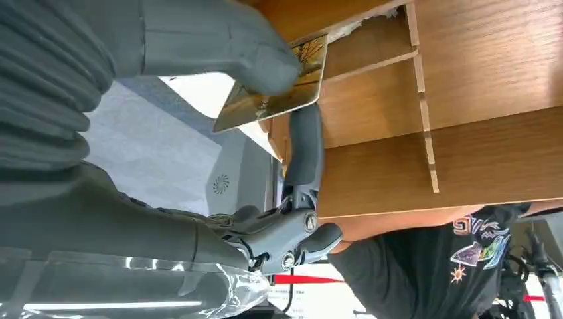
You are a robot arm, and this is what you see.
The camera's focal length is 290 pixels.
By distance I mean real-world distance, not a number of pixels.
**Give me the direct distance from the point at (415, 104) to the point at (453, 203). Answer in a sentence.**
I'd say 8.1cm.

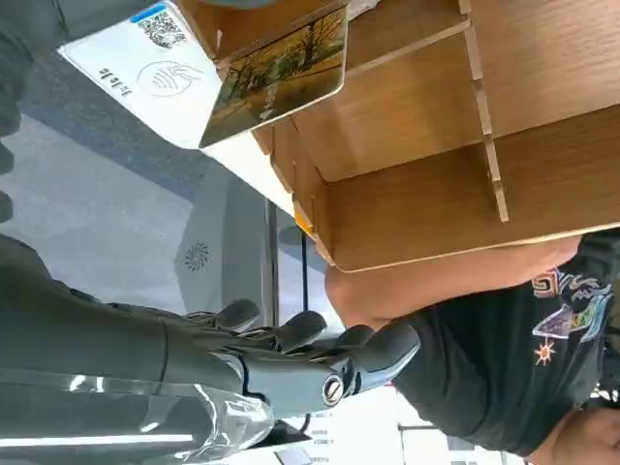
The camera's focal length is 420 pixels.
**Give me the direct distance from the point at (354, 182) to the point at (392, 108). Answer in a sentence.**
I'd say 6.5cm.

